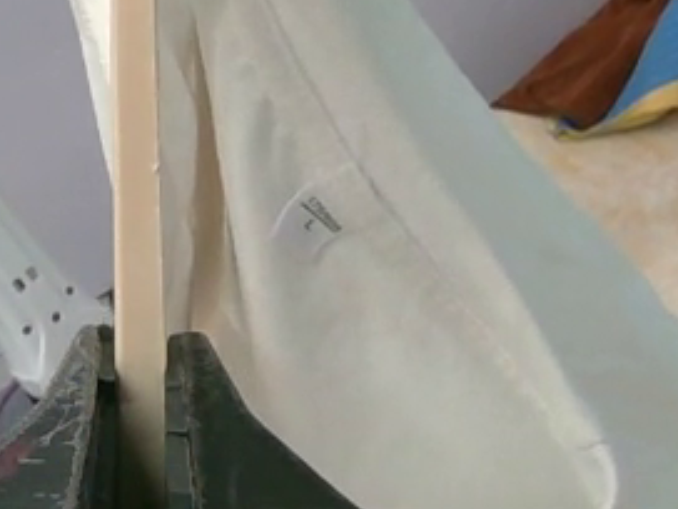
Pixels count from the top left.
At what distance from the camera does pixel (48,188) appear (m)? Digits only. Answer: 0.856
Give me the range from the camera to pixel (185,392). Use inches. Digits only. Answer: 4.6
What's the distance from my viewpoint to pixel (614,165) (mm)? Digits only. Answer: 773
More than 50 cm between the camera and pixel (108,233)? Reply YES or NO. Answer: YES.
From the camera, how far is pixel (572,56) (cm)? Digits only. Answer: 89.4
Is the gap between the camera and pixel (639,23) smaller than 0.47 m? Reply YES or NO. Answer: NO.
